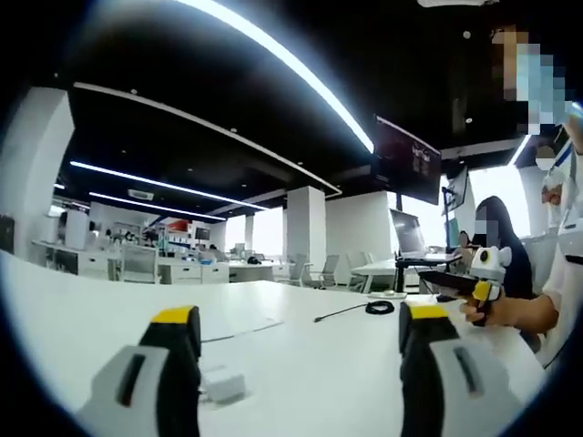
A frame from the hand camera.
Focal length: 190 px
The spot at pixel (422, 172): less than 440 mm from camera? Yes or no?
no
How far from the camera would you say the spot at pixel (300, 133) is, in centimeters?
302.2
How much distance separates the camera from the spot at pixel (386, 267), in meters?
2.115
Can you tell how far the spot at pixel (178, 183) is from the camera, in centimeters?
443.7
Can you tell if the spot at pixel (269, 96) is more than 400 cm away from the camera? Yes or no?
no
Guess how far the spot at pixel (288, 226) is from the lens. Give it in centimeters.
475.3
